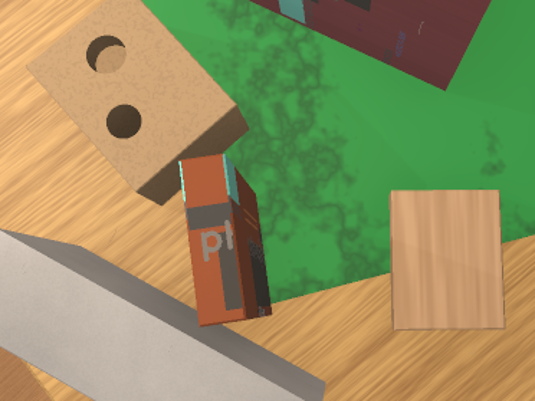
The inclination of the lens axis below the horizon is 80°.
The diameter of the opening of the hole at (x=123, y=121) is 1.6 centimeters.
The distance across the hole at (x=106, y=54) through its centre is 1.8 centimeters.
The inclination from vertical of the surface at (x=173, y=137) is 90°.
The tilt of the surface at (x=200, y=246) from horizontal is 0°.
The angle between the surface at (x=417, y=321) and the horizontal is 2°.
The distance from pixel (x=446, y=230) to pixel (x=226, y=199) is 12.3 centimeters.
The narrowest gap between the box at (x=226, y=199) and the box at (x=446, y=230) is 5.8 centimeters.
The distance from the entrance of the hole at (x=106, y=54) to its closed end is 1.3 centimeters.
